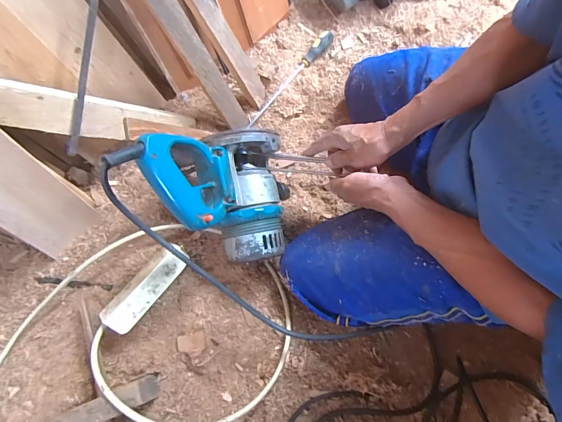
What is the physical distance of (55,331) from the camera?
2.115 ft

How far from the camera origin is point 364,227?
0.529 metres

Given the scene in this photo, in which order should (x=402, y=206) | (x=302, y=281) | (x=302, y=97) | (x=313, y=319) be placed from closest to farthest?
(x=402, y=206), (x=302, y=281), (x=313, y=319), (x=302, y=97)

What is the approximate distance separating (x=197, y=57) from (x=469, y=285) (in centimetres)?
58.7

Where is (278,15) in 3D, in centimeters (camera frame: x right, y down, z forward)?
(-0.2, -48.2, 86.3)

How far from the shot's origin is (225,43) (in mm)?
685

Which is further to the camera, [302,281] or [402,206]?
[302,281]

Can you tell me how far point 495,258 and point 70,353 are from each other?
67.5 cm

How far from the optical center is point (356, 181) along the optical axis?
0.493m

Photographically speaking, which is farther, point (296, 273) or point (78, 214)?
point (78, 214)

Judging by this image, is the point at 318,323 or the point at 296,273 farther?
the point at 318,323

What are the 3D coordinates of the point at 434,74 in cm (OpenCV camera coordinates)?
(26.0, -23.1, 56.3)

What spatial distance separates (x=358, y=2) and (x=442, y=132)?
0.569 meters

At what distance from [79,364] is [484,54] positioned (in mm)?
759

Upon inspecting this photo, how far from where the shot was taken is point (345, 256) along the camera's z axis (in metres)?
0.522

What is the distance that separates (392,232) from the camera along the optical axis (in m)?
0.492

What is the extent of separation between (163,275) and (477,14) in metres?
0.995

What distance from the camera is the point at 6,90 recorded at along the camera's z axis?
1.822 feet

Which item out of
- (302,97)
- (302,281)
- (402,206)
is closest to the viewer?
(402,206)

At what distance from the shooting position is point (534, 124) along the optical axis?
29.1 centimetres

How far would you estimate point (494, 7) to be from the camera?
885mm

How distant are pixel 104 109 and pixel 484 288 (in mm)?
658

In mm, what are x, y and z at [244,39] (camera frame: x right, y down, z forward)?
(-81, -392, 810)
